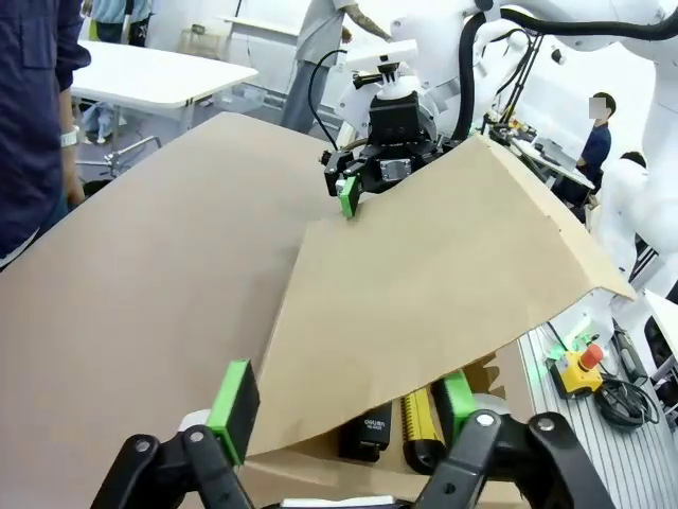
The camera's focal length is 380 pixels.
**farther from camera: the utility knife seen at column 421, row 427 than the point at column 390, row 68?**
no

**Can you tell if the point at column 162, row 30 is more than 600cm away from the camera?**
no

